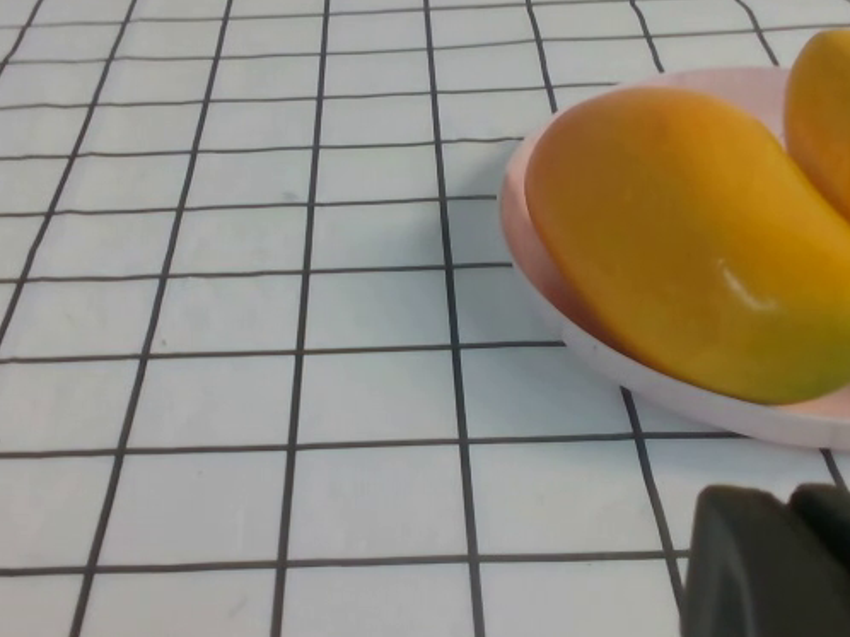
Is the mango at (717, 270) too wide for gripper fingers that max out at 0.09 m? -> no
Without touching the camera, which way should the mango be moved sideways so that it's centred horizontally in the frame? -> left
